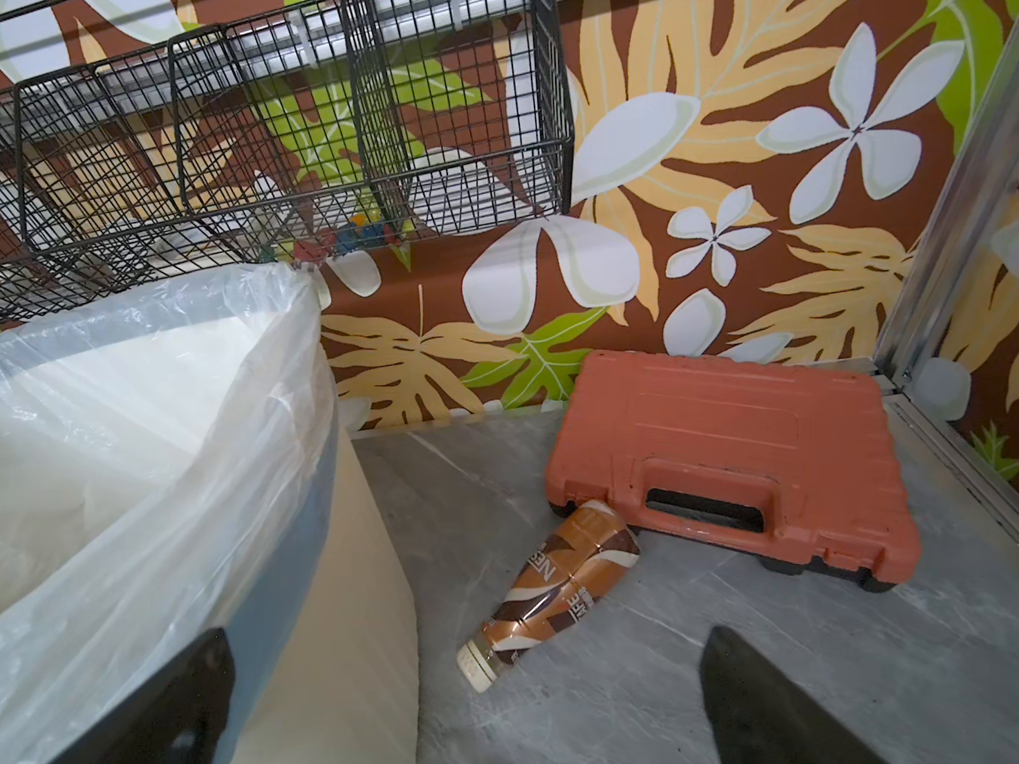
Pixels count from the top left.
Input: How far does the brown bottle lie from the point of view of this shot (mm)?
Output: Seen from the camera, the brown bottle lies at a depth of 359 millimetres.
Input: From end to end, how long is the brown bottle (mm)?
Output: Lengthwise, the brown bottle comes in at around 164 millimetres.
